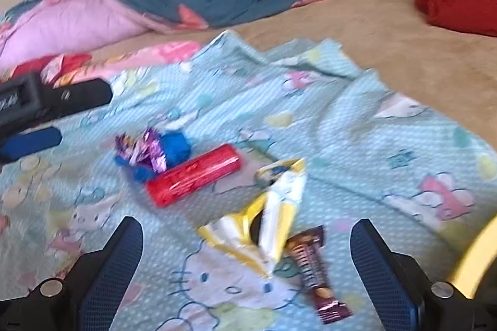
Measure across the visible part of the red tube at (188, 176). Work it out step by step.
Actual size: about 9.7 cm
Edges: (150, 196), (238, 152)
Size in pixels = sqrt((238 - 150)^2 + (196 - 152)^2) = 98 px
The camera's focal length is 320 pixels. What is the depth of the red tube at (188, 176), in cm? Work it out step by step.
Depth = focal length * actual size / size in pixels = 320 * 9.7 / 98 = 31.7 cm
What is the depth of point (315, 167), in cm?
29.4
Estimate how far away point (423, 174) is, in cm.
25.2
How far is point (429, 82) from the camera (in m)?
0.412
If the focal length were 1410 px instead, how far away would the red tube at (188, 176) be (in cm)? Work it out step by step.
Depth = focal length * actual size / size in pixels = 1410 * 9.7 / 98 = 139.6 cm
